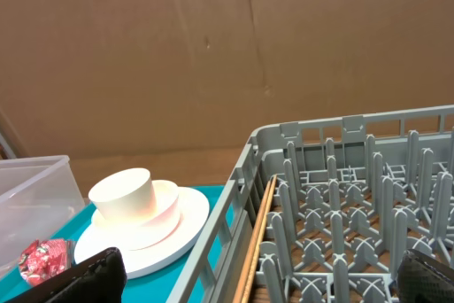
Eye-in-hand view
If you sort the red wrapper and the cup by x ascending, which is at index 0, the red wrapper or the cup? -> the red wrapper
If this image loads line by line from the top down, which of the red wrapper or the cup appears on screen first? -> the cup
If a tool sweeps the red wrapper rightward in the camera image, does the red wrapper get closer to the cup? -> yes
